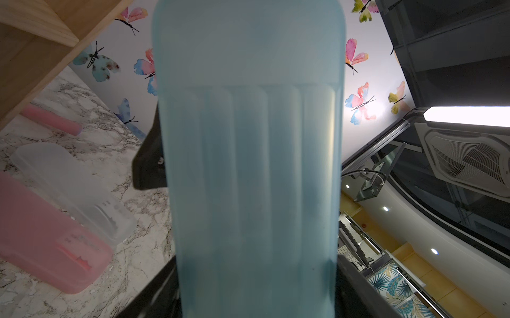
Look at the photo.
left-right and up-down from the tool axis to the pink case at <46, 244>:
29.6 cm to the left, 12.1 cm down
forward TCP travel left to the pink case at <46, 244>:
11.3 cm
